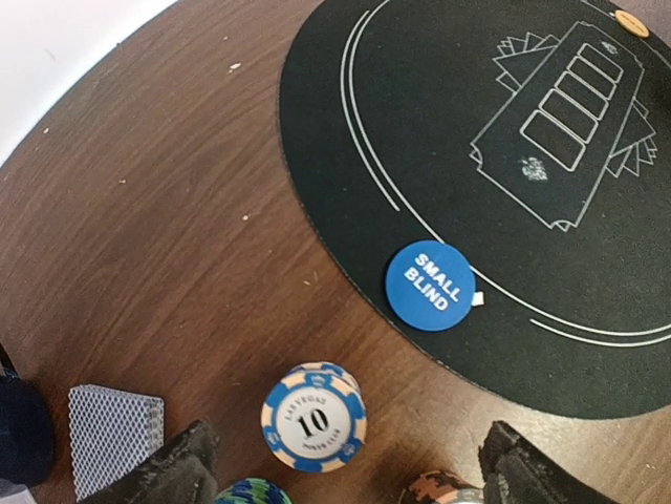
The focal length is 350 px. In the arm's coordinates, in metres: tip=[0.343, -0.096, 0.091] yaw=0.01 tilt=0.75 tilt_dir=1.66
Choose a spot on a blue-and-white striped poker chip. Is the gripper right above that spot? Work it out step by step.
Blue-and-white striped poker chip: at (312, 414)
Going straight down, the gripper lands at: (355, 430)
Gap right in the image ~ -0.016 m
Gap up in the image ~ 0.006 m
Image right, in the arm's axes = (cos(yaw), sin(yaw)) = (cos(0.01), sin(0.01)) = (1.000, 0.010)
Image up, in the arm's axes = (-sin(yaw), cos(yaw)) = (-0.010, 1.000)
Move = gap right * image right + gap up * image up = -0.016 * (1.000, 0.010) + 0.006 * (-0.010, 1.000) = (-0.016, 0.006) m
Goal = tip + move = (0.343, -0.096) + (-0.016, 0.006) = (0.327, -0.090) m
Distance to move = sqrt((-0.016)**2 + 0.006**2) = 0.017 m
Lined up (within 0.02 m)? 0.017 < 0.02, so yes
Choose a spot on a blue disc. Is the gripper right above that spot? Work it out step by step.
Blue disc: at (430, 284)
Going straight down, the gripper lands at: (355, 430)
Gap right in the image ~ 0.038 m
Gap up in the image ~ 0.069 m
Image right, in the arm's axes = (cos(yaw), sin(yaw)) = (cos(0.01), sin(0.01)) = (1.000, 0.010)
Image up, in the arm's axes = (-sin(yaw), cos(yaw)) = (-0.010, 1.000)
Move = gap right * image right + gap up * image up = 0.038 * (1.000, 0.010) + 0.069 * (-0.010, 1.000) = (0.037, 0.069) m
Goal = tip + move = (0.343, -0.096) + (0.037, 0.069) = (0.380, -0.027) m
Distance to move = sqrt(0.037**2 + 0.069**2) = 0.078 m
Lined up (within 0.02 m)? 0.078 >= 0.02, so no
